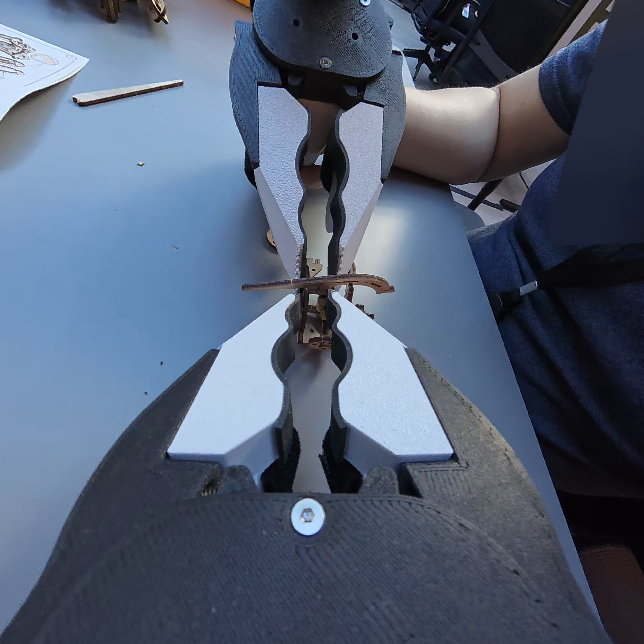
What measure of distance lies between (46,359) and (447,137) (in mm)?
385

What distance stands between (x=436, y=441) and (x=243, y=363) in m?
0.058

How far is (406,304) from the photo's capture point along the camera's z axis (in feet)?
0.771

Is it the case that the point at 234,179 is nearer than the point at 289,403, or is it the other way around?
the point at 289,403

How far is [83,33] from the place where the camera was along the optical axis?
0.233 m

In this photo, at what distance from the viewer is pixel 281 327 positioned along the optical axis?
105 millimetres

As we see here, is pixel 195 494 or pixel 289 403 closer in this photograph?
pixel 195 494

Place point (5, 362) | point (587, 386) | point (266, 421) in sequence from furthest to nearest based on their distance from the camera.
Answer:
point (587, 386)
point (5, 362)
point (266, 421)

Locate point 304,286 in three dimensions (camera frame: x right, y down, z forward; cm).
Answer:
(-0.9, -1.8, 14.4)

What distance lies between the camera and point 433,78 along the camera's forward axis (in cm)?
300.4

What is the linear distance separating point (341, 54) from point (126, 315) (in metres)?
0.174

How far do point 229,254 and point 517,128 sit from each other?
0.352 metres

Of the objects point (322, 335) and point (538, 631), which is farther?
point (322, 335)

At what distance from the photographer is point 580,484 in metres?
0.281

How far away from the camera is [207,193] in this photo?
0.206 metres

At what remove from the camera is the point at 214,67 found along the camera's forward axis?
287 millimetres

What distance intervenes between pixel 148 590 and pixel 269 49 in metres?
0.194

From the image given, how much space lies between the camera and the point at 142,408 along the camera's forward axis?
0.130m

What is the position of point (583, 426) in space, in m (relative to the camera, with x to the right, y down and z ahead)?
(0.214, 0.086, 0.239)

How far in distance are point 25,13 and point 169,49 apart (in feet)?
0.341

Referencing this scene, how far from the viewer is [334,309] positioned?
0.119 m

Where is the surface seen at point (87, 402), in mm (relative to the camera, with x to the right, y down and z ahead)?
(-105, 36, 123)

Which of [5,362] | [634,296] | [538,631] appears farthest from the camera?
[634,296]
